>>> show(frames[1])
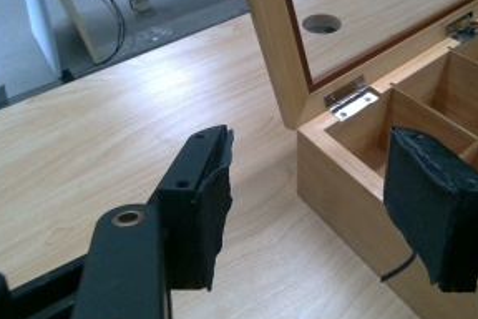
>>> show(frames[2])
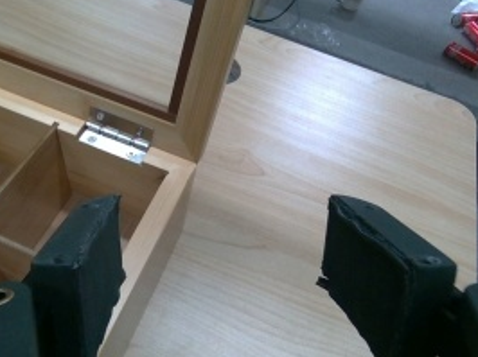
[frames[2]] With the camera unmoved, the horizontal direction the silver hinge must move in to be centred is right.
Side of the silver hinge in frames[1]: right.
